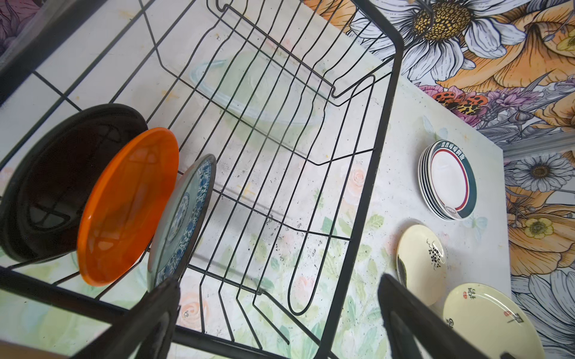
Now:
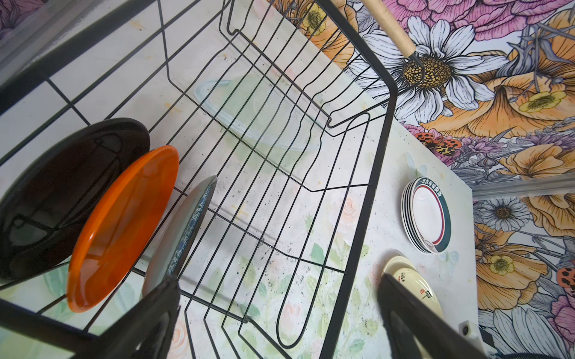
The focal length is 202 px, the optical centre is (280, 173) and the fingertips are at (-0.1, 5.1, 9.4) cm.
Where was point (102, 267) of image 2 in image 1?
[114, 247]
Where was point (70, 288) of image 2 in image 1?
[81, 265]
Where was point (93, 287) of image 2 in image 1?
[107, 264]
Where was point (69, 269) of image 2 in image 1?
[76, 246]
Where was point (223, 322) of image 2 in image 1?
[237, 294]
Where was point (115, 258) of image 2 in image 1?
[128, 238]
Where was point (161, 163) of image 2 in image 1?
[158, 148]
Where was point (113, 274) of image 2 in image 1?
[127, 253]
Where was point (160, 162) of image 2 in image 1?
[156, 146]
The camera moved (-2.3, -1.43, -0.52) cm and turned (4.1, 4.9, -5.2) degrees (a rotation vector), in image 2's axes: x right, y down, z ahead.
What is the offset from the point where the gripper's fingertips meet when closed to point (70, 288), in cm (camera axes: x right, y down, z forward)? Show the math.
In image 1: (81, 265)
Lens distortion: small
Corrected for the turn = (81, 265) rotated by (-4.1, -4.9, 5.2) degrees = (26, 271)
Parallax in x = 26 - 70 = -44 px
Pixels from centre = 26 - 280 = -254 px
Depth = (focal length * move right - pixels from centre * move ahead) / parallax = (202 * (-2.3) - (-254) * (-0.52)) / (-44) = (-464.6 - 132.08) / (-44) = -596.68 / (-44) = 13.6 cm
Right of the camera: about -14.1 cm
Down from the camera: about 7.3 cm
From the fingertips = (right, down, depth) - fingertips = (-14.1, 7.3, 13.6) - (-0.1, 5.1, 9.4) = (-14.0, 2.2, 4.2) cm
Between the fingers? no
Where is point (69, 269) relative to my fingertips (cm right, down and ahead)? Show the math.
In image 1: (76, 246)
Lens distortion: small
Corrected for the turn = (76, 246) rotated by (-4.1, -4.9, 5.2) degrees = (24, 249)
Parallax in x = 24 - 69 = -45 px
Pixels from centre = 24 - 280 = -256 px
Depth = (focal length * move right - pixels from centre * move ahead) / parallax = (202 * (-2.3) - (-256) * (-0.52)) / (-45) = (-464.6 - 133.12) / (-45) = -597.72 / (-45) = 13.3 cm
Right of the camera: about -13.9 cm
Down from the camera: about 6.0 cm
From the fingertips = (right, down, depth) - fingertips = (-13.9, 6.0, 13.3) - (-0.1, 5.1, 9.4) = (-13.8, 0.9, 3.9) cm
Between the fingers? no
